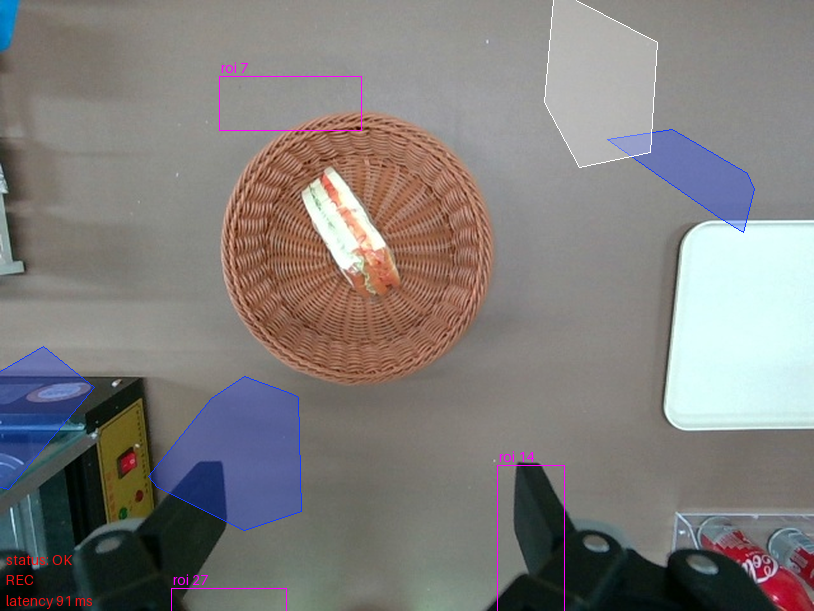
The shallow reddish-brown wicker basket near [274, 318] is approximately 12 inches in width.
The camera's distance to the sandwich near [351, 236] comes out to 18 inches.
